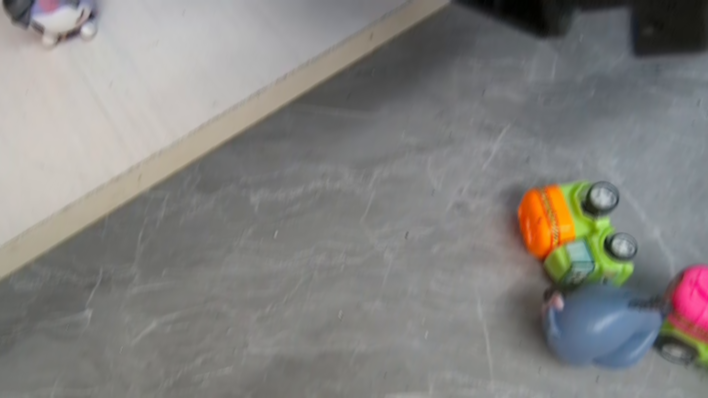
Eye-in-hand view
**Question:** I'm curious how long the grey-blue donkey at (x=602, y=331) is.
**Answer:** about 0.047 m

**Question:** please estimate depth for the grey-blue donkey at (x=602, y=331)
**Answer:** about 0.197 m

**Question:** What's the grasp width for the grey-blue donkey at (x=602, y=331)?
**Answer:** about 0.032 m

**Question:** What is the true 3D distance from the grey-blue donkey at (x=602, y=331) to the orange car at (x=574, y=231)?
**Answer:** about 0.047 m

